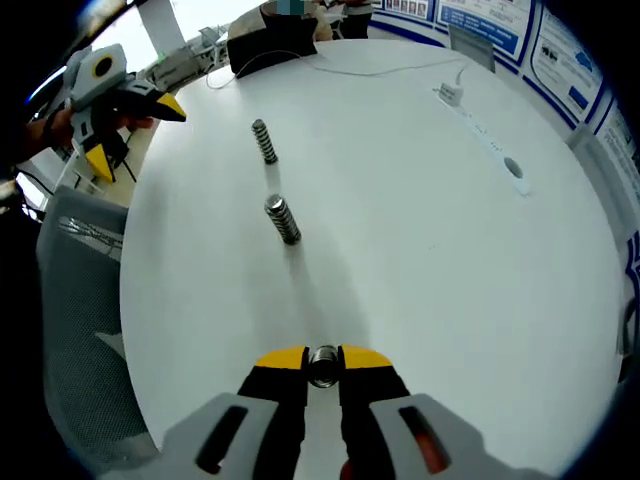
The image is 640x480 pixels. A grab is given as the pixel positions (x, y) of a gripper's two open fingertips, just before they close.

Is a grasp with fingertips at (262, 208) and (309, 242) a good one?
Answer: Yes

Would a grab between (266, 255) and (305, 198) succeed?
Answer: Yes

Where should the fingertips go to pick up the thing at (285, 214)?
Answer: [[262, 235], [305, 213]]

